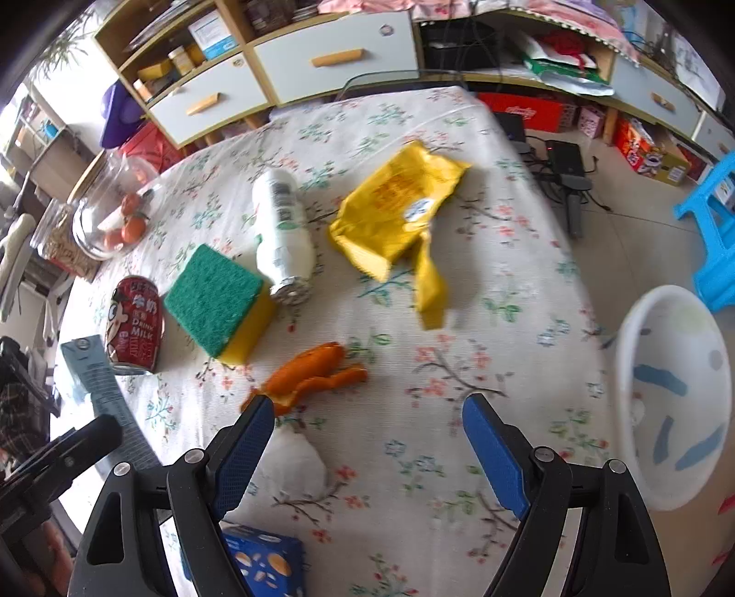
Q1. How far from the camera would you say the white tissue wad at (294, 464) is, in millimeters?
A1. 146 millimeters.

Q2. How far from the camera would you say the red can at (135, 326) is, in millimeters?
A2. 178 millimeters.

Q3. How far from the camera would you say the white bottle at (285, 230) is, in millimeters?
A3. 169 millimeters.

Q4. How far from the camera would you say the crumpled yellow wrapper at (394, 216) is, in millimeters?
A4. 184 millimeters.

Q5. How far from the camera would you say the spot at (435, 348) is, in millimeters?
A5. 158 millimeters.

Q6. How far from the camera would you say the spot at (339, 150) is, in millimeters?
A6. 236 millimeters.

